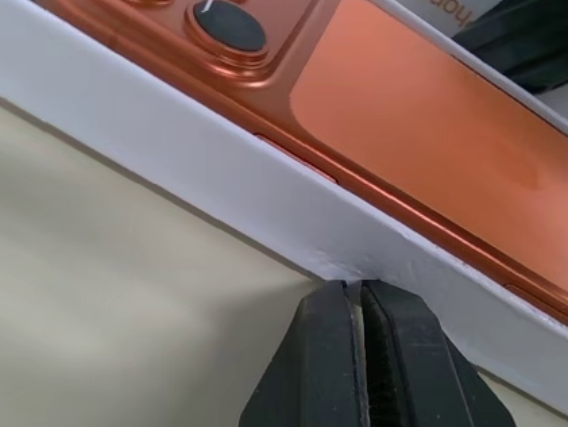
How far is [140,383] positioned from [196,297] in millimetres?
18

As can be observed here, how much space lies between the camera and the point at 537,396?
0.106 meters

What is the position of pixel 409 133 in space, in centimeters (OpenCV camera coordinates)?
(2.6, -1.6, 10.9)

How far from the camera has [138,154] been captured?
0.094 metres

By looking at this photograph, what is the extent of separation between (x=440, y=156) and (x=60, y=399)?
0.082 meters

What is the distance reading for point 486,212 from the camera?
0.103 m

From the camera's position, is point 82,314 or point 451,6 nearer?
point 82,314

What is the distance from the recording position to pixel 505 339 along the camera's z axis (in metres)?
0.098

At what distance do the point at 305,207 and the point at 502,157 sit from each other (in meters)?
0.059

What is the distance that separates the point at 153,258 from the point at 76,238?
1.3 cm

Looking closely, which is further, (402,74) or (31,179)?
(402,74)

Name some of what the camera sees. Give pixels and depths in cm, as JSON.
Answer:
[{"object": "white box", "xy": [279, 202], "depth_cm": 9.2}]

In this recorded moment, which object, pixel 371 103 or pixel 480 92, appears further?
pixel 480 92

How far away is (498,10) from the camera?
0.544ft

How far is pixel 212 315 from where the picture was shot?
0.308 feet

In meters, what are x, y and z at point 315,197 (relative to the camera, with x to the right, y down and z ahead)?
(0.005, -0.002, 0.090)

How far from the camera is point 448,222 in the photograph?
0.096 meters

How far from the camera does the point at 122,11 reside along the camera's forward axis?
0.292ft
